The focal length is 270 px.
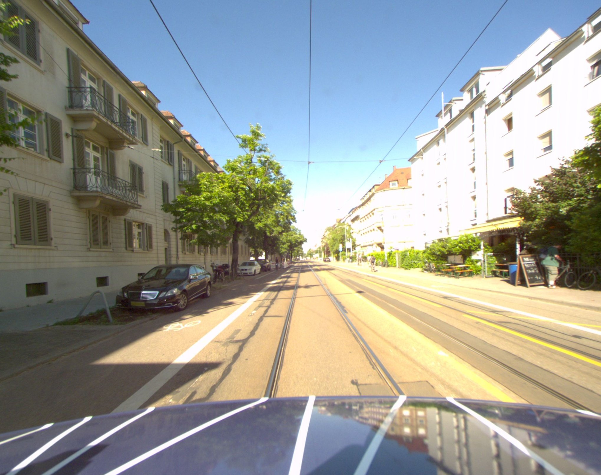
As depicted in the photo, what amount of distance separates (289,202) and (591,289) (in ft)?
108

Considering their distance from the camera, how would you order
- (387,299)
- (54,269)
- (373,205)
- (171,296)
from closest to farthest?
(171,296), (387,299), (54,269), (373,205)

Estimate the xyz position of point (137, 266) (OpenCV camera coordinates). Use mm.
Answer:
(-9144, 1720, 15533)

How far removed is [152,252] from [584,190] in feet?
75.5

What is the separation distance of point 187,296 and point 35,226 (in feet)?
19.7

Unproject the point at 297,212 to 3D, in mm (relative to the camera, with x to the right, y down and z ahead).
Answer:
(-199, -3442, 38543)

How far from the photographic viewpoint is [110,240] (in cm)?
1356

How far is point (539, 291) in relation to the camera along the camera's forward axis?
33.7 ft

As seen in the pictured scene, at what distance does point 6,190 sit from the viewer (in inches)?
364

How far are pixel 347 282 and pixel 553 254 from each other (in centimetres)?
959

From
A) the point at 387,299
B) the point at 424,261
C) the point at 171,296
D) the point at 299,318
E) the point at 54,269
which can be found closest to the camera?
the point at 299,318

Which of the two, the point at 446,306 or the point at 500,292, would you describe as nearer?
the point at 446,306

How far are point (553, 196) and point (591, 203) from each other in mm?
1407

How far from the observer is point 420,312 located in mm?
7172

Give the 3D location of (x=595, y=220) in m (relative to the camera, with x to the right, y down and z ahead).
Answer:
(10.46, -0.58, 9.08)

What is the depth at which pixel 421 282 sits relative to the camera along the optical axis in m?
15.8

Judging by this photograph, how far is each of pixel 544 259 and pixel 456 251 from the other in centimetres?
658

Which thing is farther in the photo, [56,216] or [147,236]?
[147,236]

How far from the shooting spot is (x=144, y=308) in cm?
780

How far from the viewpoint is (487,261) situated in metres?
15.0

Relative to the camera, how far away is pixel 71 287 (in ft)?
36.6

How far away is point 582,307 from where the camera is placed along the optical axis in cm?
749

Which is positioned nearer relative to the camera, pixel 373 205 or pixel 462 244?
pixel 462 244
